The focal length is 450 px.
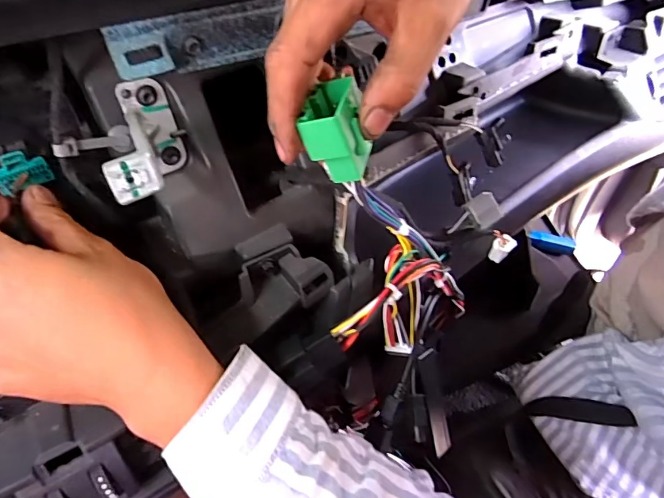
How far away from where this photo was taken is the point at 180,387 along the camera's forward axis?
21.3 cm

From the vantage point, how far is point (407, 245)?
0.277 m

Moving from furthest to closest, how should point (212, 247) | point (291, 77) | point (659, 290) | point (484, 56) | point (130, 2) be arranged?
point (484, 56)
point (659, 290)
point (212, 247)
point (130, 2)
point (291, 77)

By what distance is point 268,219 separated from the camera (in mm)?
304

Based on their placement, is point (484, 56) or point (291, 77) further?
point (484, 56)

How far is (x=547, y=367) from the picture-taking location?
0.526m

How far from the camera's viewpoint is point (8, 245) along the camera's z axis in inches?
8.01

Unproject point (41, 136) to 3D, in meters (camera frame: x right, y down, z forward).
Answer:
(-0.179, -0.069, 0.276)

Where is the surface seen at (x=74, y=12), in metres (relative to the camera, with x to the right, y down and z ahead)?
(-0.118, -0.108, 0.206)

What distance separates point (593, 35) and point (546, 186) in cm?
16.1

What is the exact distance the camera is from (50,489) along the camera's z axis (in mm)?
231

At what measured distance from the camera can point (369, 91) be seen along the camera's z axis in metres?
0.208

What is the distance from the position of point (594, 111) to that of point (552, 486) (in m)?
0.418

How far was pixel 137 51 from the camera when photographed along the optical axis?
23.3cm

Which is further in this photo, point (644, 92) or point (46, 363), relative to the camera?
point (644, 92)

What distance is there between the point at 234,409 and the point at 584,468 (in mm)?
438

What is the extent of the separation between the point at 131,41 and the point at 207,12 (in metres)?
0.043

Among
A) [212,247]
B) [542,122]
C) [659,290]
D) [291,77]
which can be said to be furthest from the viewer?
[542,122]

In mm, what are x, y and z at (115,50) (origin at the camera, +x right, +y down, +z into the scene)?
(-110, -100, 228)

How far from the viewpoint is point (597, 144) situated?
40.5 cm

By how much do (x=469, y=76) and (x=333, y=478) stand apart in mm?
300

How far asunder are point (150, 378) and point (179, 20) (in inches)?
7.26

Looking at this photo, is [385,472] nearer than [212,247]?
Yes
